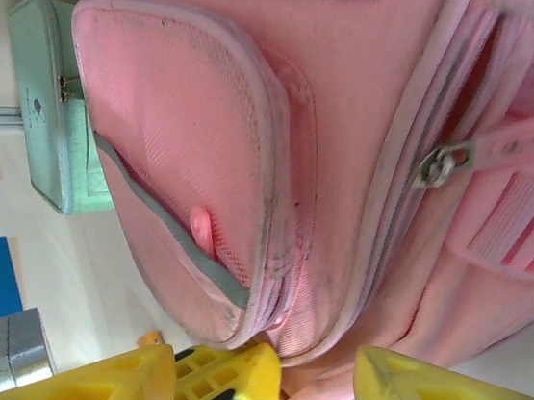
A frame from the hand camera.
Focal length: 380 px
(1) After spinning the image a full circle, would the small metal zip slider located at x=70, y=86 lie left or right of centre?
Solution: Left.
(2) If a curtain were drawn across the photo starting from the right edge, would the small metal zip slider located at x=70, y=86 be hidden before the centre is?
Solution: No.
